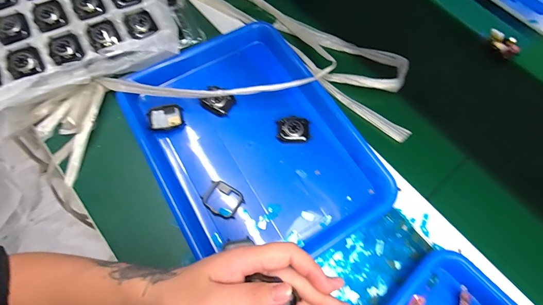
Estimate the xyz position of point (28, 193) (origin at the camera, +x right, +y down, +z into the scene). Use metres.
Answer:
(-0.854, 0.144, 1.010)

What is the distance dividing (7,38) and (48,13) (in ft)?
0.189

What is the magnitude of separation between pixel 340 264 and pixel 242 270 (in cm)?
16.4

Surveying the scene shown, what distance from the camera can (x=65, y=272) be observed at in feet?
0.906

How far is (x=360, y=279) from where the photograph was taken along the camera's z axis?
0.338 m

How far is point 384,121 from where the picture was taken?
417 mm

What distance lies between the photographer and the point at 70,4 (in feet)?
1.265

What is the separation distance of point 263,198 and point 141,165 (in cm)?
17.1

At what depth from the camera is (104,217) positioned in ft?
1.181

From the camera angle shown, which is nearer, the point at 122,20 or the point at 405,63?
the point at 122,20

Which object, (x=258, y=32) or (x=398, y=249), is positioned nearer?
(x=398, y=249)

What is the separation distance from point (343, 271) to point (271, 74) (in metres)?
0.306

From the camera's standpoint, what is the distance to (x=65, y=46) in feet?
1.210

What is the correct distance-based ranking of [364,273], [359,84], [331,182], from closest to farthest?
[364,273] → [331,182] → [359,84]

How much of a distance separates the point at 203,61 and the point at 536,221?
521mm

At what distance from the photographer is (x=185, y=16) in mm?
448

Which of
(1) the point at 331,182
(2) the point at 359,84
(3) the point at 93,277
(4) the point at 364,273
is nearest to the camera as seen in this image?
(3) the point at 93,277

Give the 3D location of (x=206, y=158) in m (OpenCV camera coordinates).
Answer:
(-0.087, 0.009, 0.383)

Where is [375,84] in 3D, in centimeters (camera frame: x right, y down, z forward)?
(15.2, -9.9, 42.3)

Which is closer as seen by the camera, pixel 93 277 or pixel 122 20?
pixel 93 277

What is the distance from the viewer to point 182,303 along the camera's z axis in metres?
0.213

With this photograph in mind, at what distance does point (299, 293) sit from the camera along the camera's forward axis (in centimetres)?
23.0
